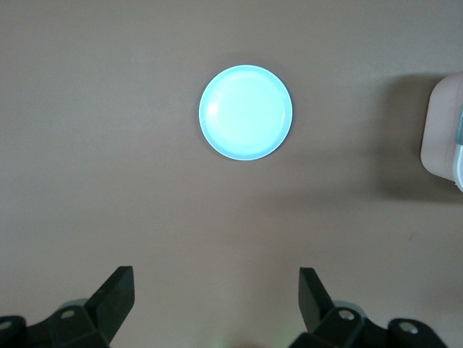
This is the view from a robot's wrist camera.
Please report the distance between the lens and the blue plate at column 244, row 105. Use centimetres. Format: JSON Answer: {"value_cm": 57.1}
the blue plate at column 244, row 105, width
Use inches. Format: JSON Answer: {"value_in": 7.3}
